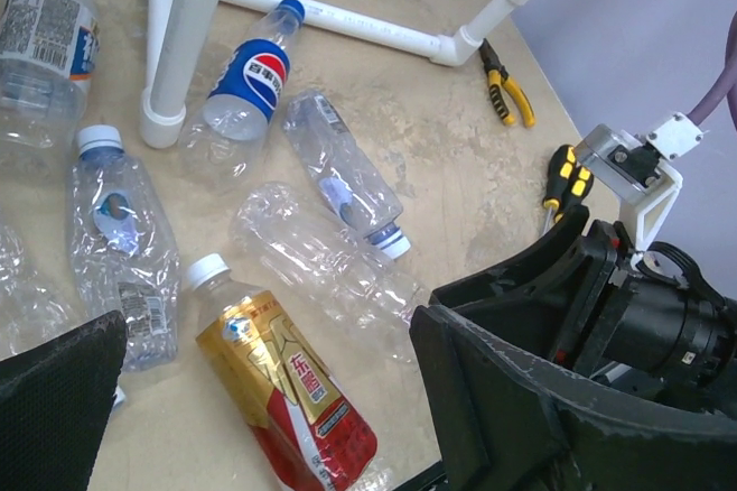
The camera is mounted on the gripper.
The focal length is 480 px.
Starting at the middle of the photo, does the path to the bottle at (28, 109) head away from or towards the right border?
away from
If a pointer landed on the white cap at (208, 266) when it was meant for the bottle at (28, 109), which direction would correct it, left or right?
left
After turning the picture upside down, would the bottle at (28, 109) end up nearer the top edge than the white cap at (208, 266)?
no
